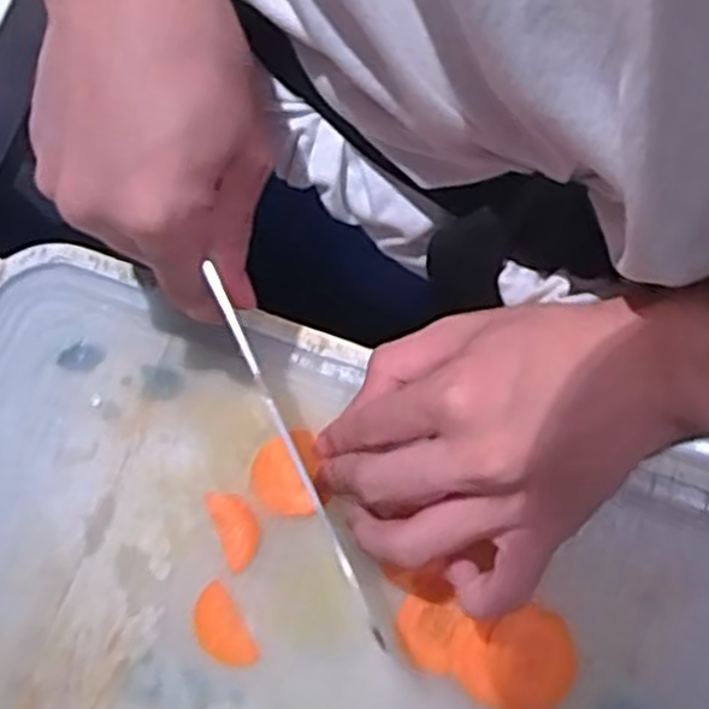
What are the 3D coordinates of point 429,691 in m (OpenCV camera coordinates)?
(0.029, 0.124, 0.336)

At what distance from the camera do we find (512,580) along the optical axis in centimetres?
29.3

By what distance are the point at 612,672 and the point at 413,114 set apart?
0.713 ft

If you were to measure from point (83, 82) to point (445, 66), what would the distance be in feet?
0.37

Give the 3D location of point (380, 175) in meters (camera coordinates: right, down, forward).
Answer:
(0.011, -0.072, 0.345)

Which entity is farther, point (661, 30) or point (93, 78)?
point (93, 78)

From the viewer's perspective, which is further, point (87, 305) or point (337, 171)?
point (87, 305)

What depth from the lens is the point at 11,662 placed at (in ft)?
1.16

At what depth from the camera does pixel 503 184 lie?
1.059ft

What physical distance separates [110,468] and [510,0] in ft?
0.79

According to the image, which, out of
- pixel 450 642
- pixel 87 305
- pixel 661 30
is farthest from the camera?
pixel 87 305

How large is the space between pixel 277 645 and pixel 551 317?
161mm

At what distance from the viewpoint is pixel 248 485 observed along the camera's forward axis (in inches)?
14.18

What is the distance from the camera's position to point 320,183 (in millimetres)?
350

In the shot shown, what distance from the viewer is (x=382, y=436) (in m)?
0.31

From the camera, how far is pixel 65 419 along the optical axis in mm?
374

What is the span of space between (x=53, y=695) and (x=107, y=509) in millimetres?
67

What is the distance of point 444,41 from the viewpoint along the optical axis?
0.28 meters

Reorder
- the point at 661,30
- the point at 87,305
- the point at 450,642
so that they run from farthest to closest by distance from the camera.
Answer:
the point at 87,305, the point at 450,642, the point at 661,30

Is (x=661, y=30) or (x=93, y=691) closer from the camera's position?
(x=661, y=30)

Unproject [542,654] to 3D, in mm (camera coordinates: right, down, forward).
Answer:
(69, 108, 324)

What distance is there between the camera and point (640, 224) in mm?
259
